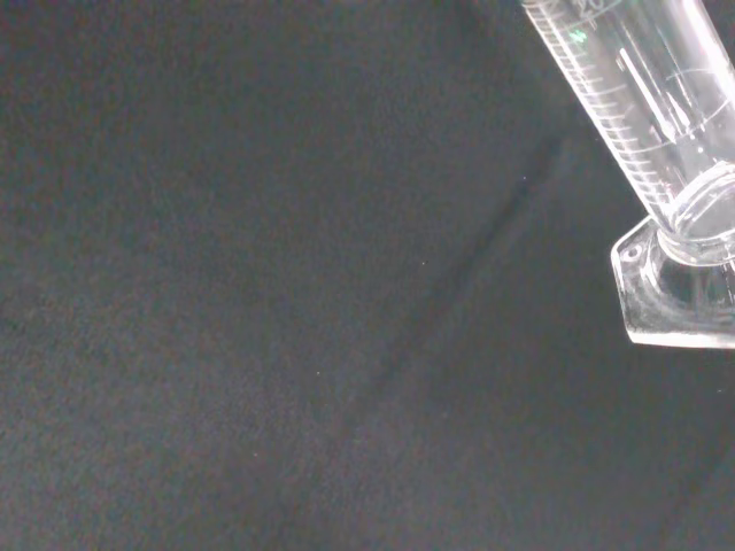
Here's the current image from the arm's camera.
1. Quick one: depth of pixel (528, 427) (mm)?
356 mm
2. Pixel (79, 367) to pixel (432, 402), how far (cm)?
15.4 cm
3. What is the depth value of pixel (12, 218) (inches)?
9.4 in
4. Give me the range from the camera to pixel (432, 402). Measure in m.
0.328 m
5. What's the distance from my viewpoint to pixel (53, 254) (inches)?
9.7 in
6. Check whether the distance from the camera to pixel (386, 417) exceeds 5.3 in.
yes
